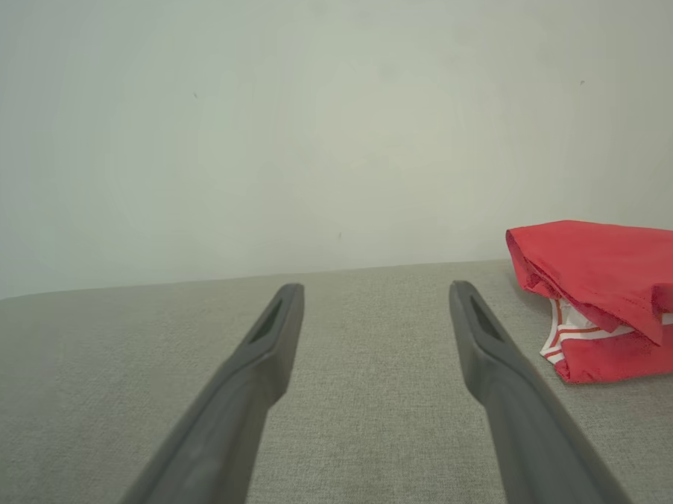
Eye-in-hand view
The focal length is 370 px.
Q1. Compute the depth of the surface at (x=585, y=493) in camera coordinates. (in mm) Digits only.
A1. 47

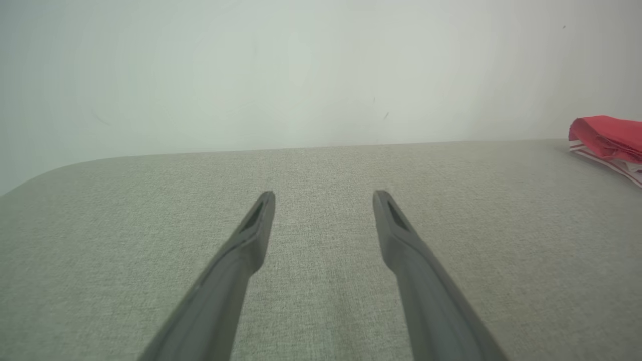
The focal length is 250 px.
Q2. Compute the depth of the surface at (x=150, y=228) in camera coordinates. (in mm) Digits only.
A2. 217

